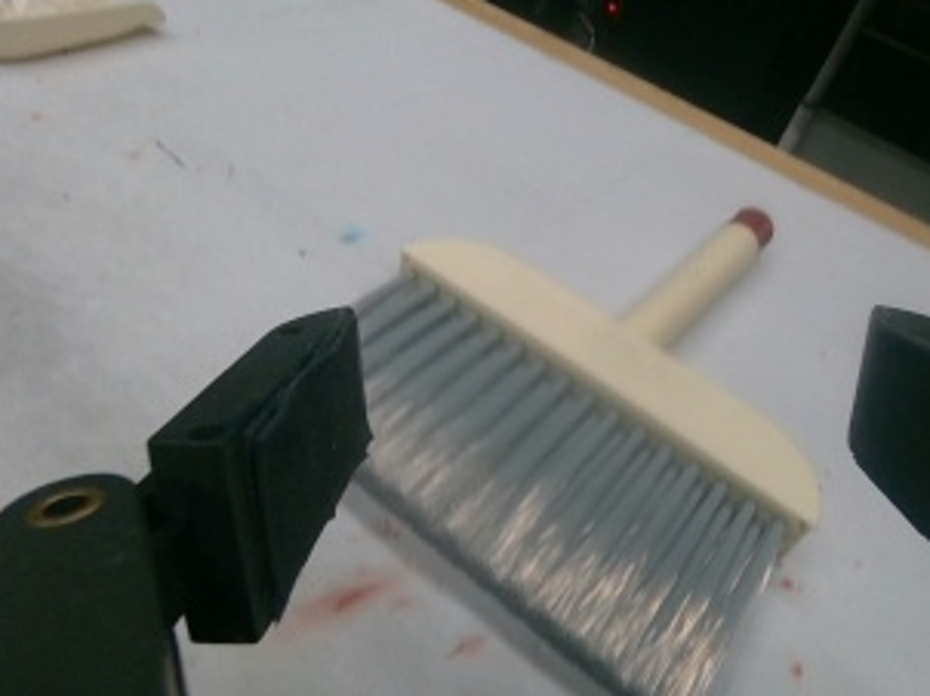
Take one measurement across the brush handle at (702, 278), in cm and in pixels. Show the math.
Real size ~ 2.1 cm
Opposite edges: (685, 260), (719, 295)
Size in the image = sqrt((719 - 685)**2 + (295 - 260)**2) = 49 px
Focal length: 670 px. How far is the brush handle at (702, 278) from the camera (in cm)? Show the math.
Depth = focal length * real size / size in the image = 670 * 2.1 / 49 = 28.7 cm
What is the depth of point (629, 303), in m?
0.285
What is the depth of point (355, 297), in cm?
24.1
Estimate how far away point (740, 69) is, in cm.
171.2
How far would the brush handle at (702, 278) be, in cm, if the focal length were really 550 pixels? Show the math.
Depth = focal length * real size / size in the image = 550 * 2.1 / 49 = 23.6 cm
